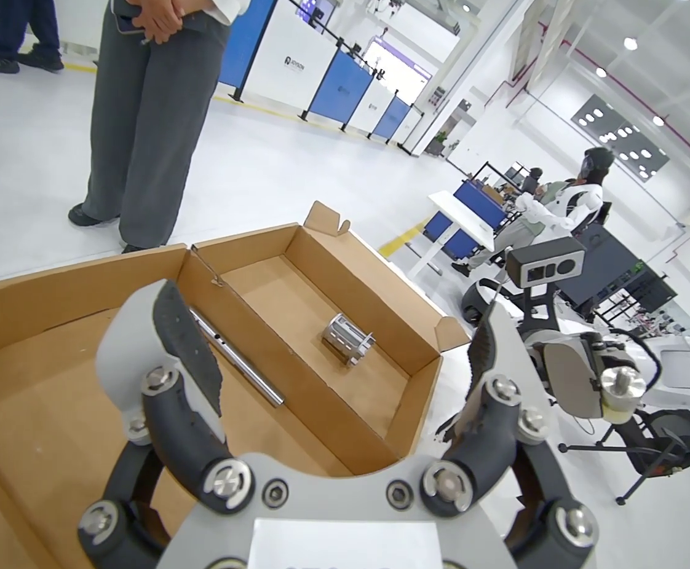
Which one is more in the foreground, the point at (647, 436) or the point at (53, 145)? the point at (53, 145)
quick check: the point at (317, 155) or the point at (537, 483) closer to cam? the point at (537, 483)
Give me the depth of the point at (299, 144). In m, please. 3.31 m
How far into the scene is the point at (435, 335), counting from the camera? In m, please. 0.60 m
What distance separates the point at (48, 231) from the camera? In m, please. 0.99 m
